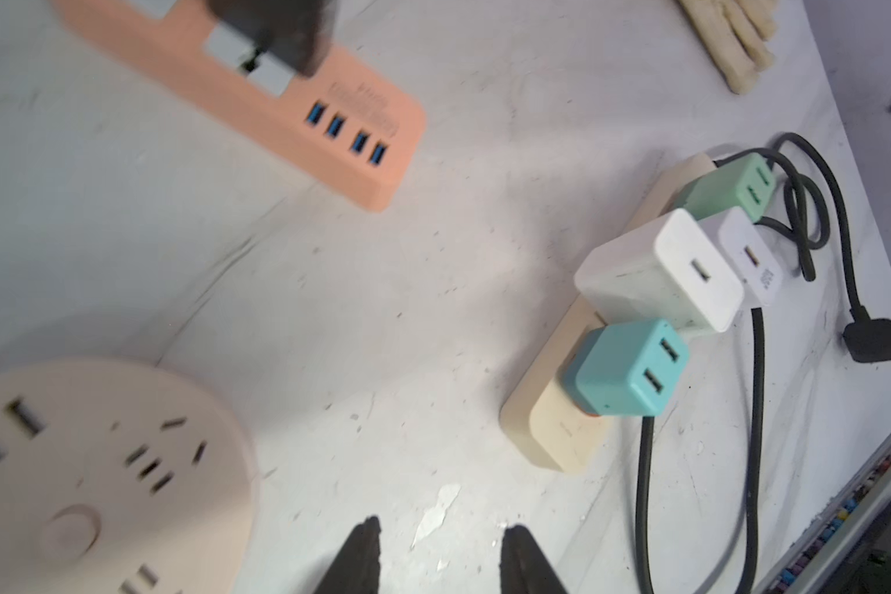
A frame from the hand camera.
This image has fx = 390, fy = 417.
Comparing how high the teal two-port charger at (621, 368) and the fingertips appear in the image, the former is higher.
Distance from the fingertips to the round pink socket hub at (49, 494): 13.3 centimetres.
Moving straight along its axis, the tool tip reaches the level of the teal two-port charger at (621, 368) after 8.8 centimetres.
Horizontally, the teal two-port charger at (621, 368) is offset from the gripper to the right.
